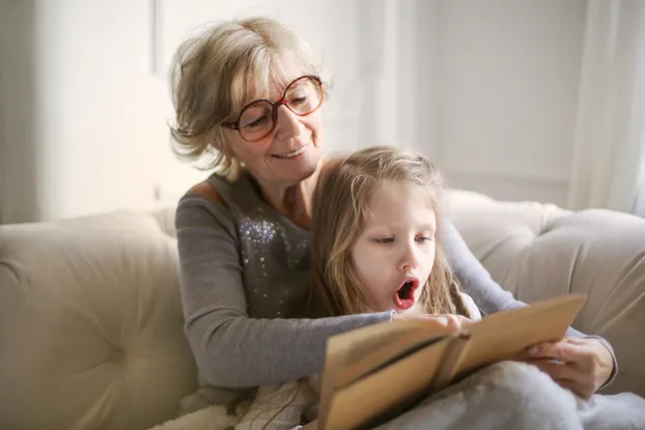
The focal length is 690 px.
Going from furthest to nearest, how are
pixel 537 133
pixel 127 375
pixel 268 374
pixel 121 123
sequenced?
pixel 537 133 > pixel 121 123 > pixel 127 375 > pixel 268 374

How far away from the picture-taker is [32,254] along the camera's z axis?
4.19 feet

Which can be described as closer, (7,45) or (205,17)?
(7,45)

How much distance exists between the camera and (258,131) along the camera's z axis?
123cm

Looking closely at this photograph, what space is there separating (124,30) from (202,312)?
797 mm

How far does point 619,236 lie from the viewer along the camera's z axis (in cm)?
131

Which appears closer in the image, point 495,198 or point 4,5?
point 4,5

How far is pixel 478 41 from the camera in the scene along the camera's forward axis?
2223 mm

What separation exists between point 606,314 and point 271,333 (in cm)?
63

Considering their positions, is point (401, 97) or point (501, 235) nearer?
point (501, 235)

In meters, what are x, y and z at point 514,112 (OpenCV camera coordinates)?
(0.60, -0.32, 2.14)

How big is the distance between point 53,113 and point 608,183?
133 centimetres

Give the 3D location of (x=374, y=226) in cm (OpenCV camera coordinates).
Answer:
(8, 2, 110)

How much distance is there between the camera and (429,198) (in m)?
1.15

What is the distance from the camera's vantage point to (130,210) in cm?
151

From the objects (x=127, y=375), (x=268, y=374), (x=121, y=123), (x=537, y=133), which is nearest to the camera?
(x=268, y=374)

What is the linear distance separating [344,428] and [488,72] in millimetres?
1599

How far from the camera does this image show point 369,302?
115cm

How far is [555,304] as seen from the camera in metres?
0.86

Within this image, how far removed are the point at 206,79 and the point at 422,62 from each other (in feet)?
4.33

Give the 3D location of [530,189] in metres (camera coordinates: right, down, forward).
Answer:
(0.64, -0.08, 2.13)

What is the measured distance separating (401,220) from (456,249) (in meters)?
0.26

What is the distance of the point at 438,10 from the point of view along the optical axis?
232 cm
